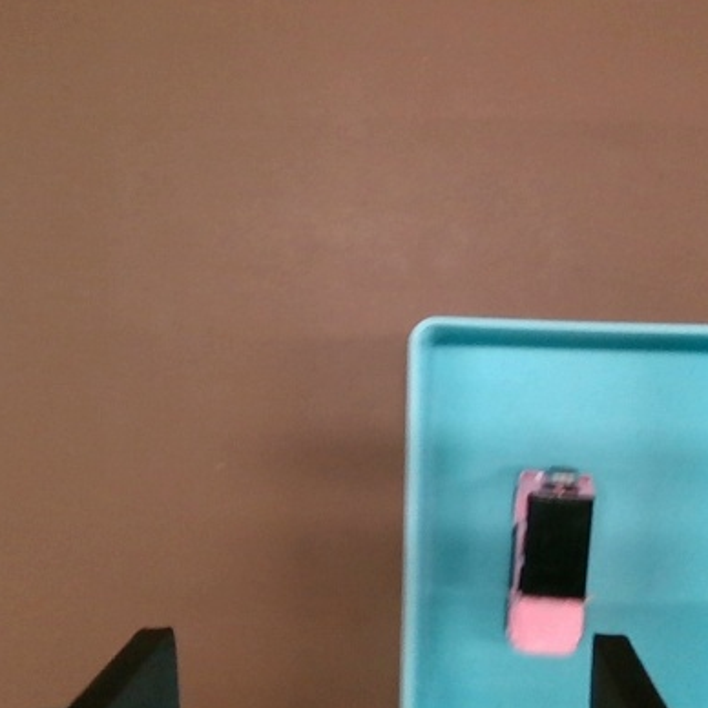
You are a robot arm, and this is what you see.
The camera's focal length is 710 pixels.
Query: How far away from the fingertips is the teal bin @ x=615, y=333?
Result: 28.6 cm
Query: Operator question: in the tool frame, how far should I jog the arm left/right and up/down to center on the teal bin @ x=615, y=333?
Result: right 11.6 cm, up 6.7 cm
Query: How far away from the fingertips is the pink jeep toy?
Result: 30.7 cm
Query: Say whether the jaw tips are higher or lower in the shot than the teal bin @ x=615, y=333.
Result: lower
